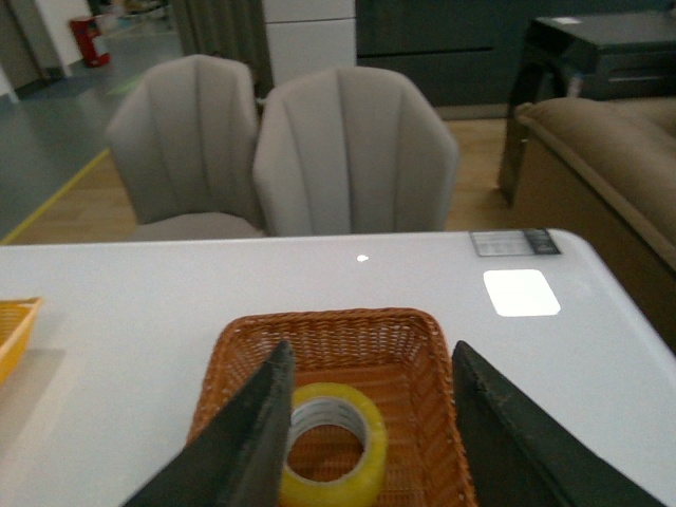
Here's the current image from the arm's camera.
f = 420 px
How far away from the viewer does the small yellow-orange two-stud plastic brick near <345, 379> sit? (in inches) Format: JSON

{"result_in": null}

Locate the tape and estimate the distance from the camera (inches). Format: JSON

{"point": [326, 443], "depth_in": 16.5}

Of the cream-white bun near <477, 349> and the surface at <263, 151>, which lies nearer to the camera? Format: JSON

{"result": null}

